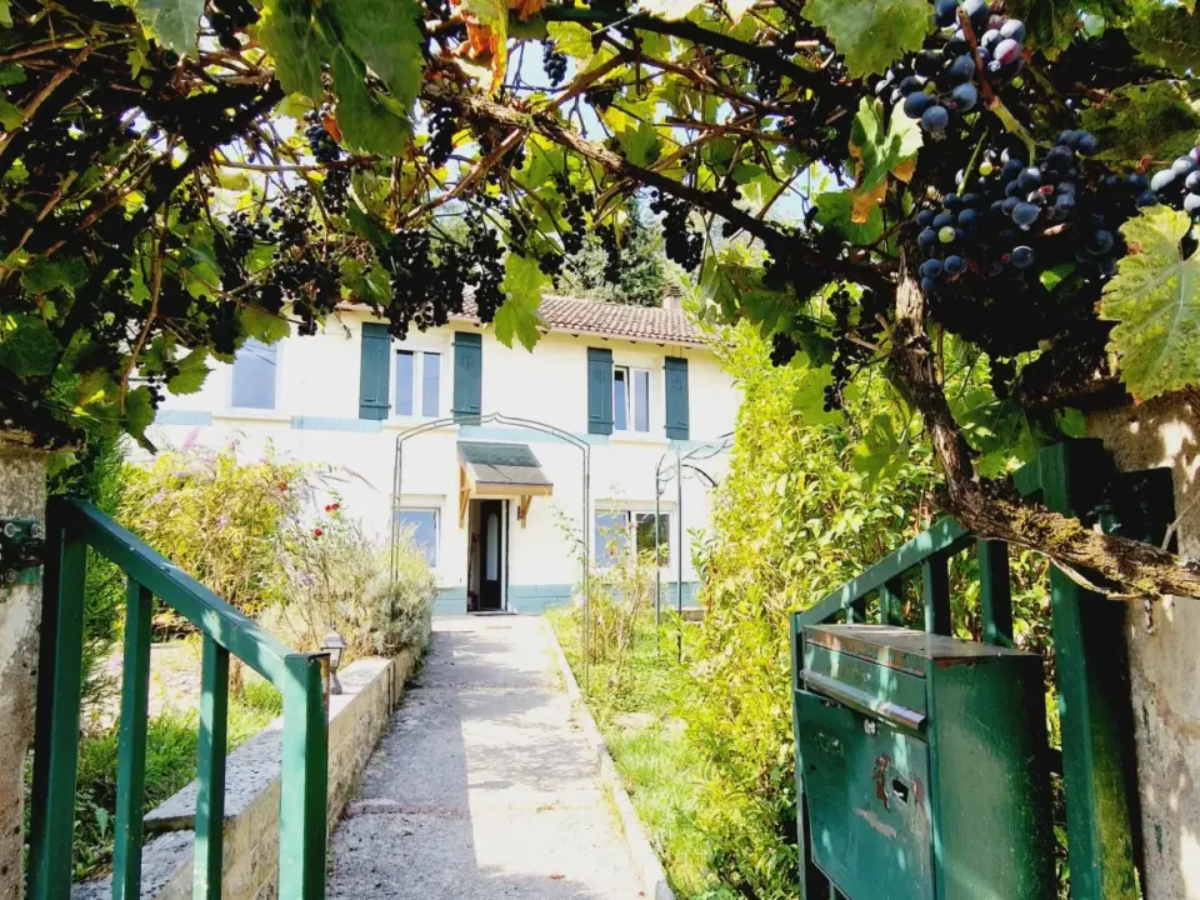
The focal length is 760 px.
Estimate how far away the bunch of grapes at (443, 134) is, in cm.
177.5
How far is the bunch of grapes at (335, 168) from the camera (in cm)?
202.3
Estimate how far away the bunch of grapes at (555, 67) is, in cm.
189.2
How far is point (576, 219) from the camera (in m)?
2.193
